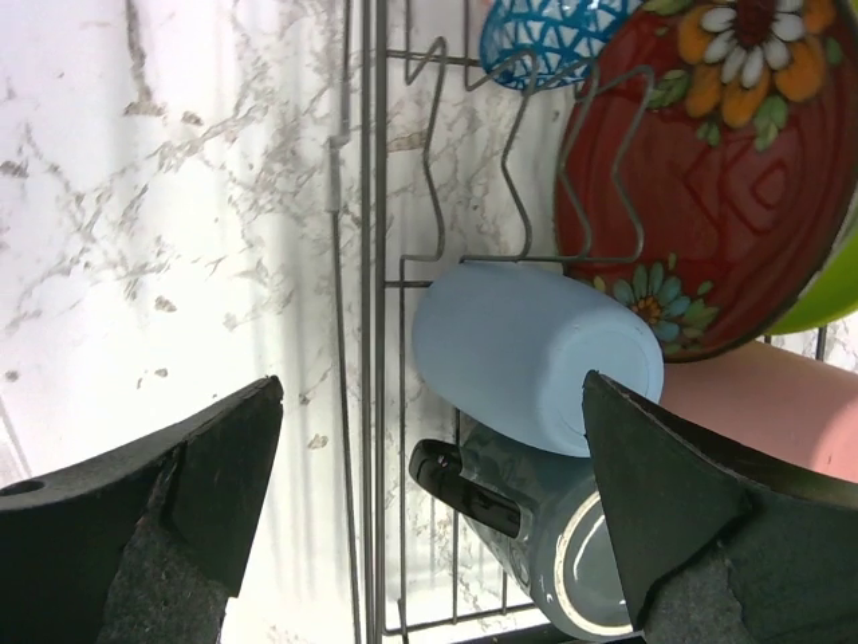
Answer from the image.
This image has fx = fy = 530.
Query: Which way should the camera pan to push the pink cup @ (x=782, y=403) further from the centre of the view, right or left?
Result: left
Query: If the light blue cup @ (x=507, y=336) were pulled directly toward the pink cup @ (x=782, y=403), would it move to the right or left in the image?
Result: right
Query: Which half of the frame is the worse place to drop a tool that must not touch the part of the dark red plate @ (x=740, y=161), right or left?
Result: right
